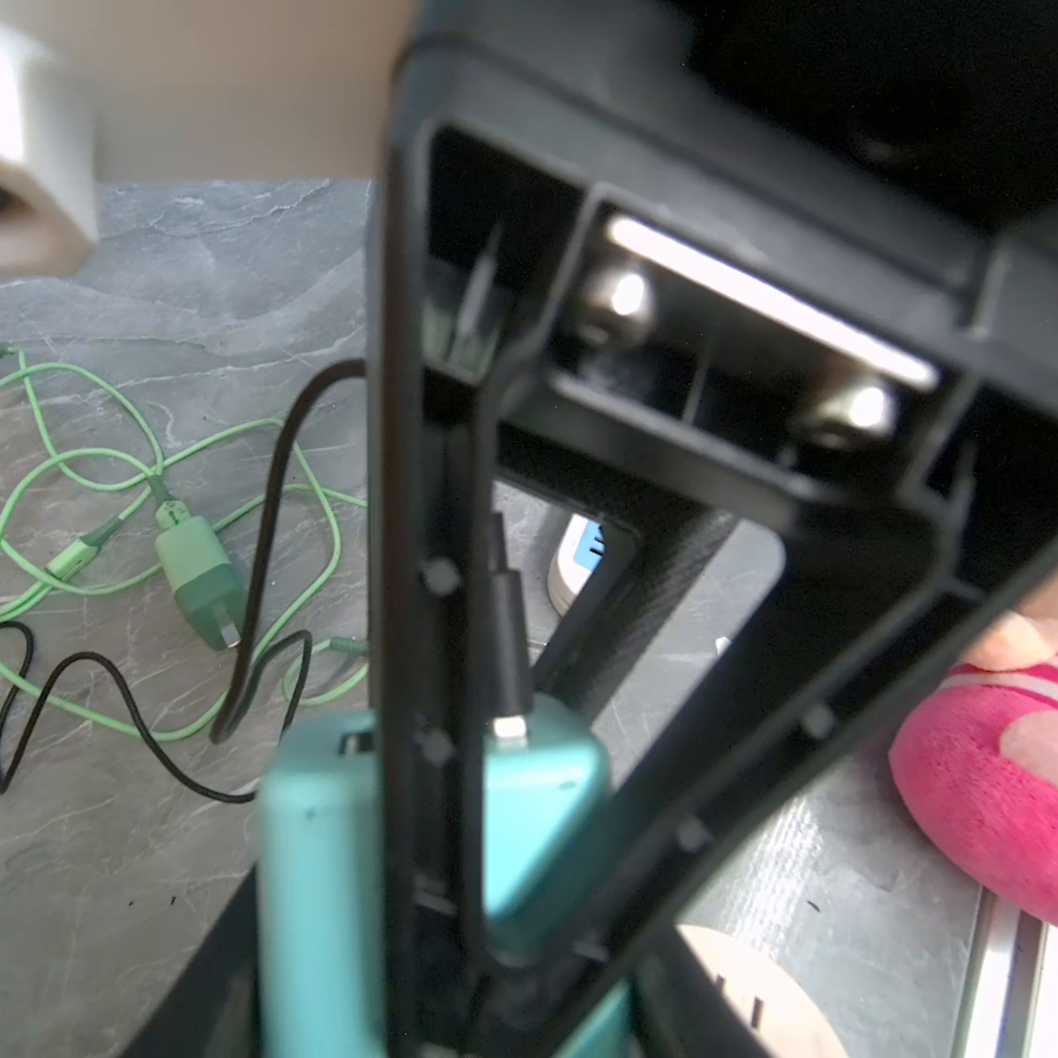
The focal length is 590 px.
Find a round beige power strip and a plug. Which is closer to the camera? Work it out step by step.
Round beige power strip: pixel (774, 1004), depth ≈ 19.8 cm
Plug: pixel (210, 592), depth ≈ 26.0 cm
Compare the depths: 19.8 < 26.0
Closer: round beige power strip
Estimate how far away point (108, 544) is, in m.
0.319
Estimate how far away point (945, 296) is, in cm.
4.4
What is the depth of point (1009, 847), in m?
0.202
